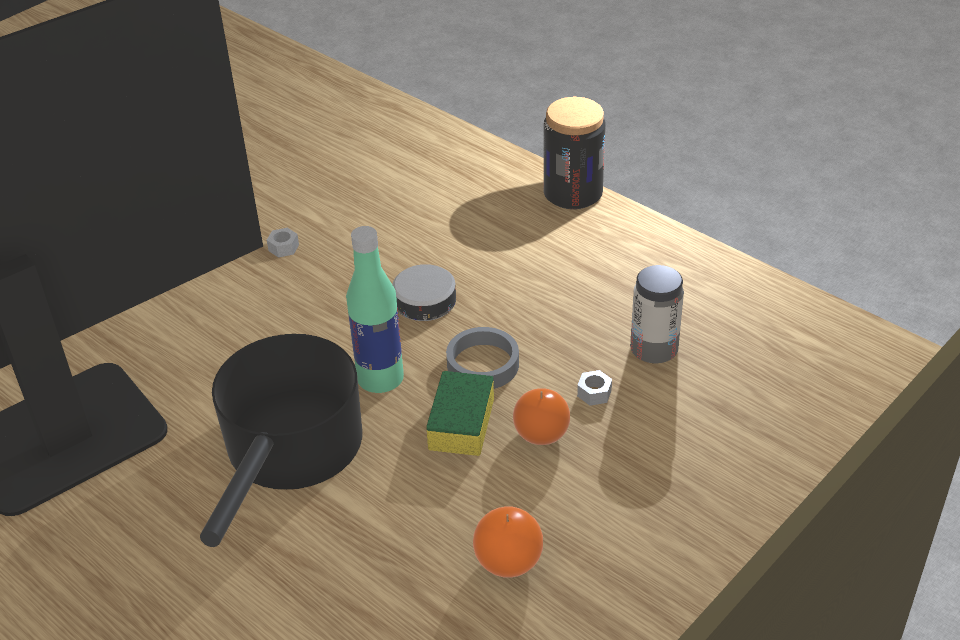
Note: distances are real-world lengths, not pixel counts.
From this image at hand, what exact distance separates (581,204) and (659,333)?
1.125 feet

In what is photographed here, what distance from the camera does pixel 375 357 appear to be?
159.5 cm

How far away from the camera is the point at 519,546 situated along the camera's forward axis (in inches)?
54.10

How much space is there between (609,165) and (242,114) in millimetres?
1130

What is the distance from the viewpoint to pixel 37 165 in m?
1.371

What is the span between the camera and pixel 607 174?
9.827 ft

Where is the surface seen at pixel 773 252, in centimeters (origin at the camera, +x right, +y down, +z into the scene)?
(62.6, -14.4, 276.5)

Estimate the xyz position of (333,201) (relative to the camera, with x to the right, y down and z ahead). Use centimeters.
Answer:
(-21.9, -17.7, 194.1)

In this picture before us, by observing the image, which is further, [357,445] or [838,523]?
[357,445]

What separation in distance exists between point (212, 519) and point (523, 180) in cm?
83.0

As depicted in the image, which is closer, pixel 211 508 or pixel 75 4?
pixel 211 508

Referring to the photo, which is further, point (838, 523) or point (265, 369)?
point (265, 369)

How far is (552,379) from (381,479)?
10.37 inches

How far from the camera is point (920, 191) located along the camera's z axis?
2.910 meters

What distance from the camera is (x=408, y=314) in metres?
1.729

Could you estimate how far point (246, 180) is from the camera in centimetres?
155.8

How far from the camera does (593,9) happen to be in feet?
11.726
